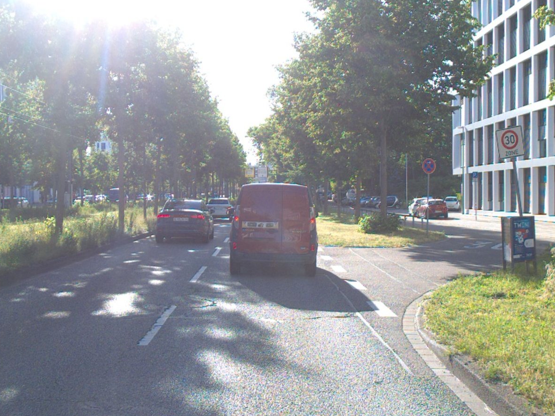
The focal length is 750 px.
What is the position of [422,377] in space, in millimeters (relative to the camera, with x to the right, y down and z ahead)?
(1274, 1419, 6672)

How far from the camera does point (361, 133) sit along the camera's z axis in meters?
33.7

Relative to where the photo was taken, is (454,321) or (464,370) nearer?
(464,370)

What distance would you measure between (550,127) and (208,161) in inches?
1335

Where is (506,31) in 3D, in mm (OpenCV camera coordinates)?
(16279, -11965, 53719)

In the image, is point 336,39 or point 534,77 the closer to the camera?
point 336,39

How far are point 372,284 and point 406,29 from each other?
1756cm

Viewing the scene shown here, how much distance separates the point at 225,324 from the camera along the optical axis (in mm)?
9061

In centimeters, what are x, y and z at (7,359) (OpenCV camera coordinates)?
(-255, 136, 710)

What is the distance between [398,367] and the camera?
7.02 metres

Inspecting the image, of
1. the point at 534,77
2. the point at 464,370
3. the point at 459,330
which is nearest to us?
the point at 464,370

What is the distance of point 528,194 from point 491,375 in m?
46.9

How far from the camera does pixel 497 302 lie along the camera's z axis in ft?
34.2

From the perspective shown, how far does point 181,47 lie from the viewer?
32.6 m

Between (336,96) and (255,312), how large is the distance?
19959mm

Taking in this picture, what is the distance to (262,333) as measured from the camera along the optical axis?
8.62 meters

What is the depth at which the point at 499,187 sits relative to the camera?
56.7 metres

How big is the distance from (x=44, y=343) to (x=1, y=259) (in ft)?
23.4

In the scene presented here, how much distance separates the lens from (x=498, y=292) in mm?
12043

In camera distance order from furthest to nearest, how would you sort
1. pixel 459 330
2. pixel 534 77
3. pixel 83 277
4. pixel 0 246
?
pixel 534 77
pixel 0 246
pixel 83 277
pixel 459 330

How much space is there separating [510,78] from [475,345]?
4984cm

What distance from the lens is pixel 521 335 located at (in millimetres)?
7715

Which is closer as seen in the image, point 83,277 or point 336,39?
point 83,277
